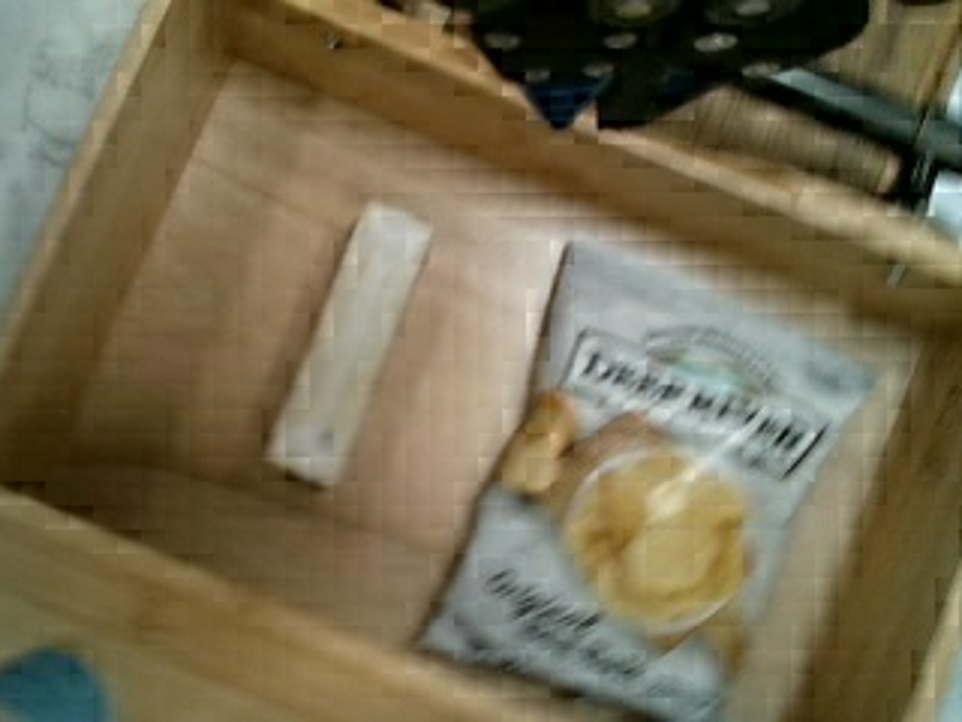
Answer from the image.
Quick check: width of the butter? A rough figure will do.
That'd be about 1 inch.
How far is the chip bag from me, looking through this camera? A rough figure will do.
14 inches.
Let me know the length of the butter. A rough figure will do.
Looks like 5 inches.
What's the depth of the drawer in this frame? A rough figure will do.
It's 16 inches away.
What's the range from the camera to the butter? A rough figure will do.
Looks like 15 inches.
